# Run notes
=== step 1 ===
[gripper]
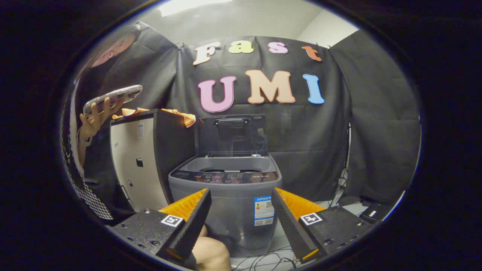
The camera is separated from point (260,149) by 58.7 cm.
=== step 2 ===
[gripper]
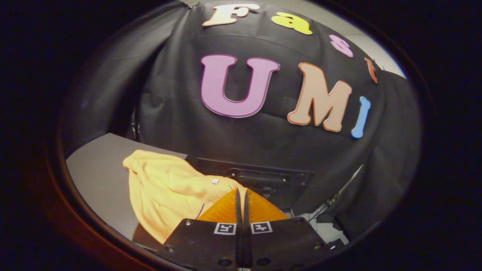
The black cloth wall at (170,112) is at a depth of 48.7 cm.
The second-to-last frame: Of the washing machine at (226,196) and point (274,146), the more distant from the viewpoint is point (274,146).
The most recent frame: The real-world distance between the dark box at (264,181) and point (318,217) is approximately 154.1 cm.
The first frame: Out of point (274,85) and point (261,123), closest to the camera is point (261,123).
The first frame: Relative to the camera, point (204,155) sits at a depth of 60.4 cm.
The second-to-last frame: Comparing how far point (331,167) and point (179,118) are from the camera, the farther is point (331,167).
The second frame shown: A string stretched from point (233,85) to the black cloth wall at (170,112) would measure 32.3 cm.
